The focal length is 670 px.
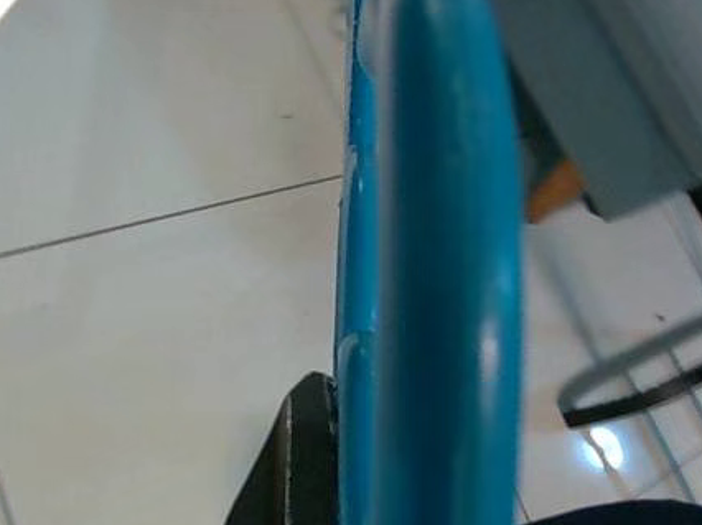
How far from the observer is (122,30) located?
2.726 ft

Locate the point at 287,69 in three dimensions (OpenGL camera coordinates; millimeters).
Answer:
(-87, 257, -913)

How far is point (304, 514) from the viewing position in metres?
0.069

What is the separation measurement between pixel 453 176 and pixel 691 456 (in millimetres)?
1065

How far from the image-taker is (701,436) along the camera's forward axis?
0.979m

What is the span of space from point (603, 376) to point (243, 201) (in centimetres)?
54.5

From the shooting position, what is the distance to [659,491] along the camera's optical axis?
923mm

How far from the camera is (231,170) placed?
834mm

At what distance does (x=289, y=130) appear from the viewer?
2.900 feet

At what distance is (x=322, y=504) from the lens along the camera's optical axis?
0.230 feet

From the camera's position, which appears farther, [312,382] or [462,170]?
[312,382]

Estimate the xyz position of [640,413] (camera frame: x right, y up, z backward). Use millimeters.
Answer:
(398, -211, -948)

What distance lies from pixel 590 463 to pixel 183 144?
26.25 inches

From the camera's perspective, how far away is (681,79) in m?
0.715

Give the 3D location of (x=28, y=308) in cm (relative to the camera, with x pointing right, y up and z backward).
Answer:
(-33.6, -4.8, -67.4)

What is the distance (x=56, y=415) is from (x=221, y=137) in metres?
0.390

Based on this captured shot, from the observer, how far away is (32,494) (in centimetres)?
60.4
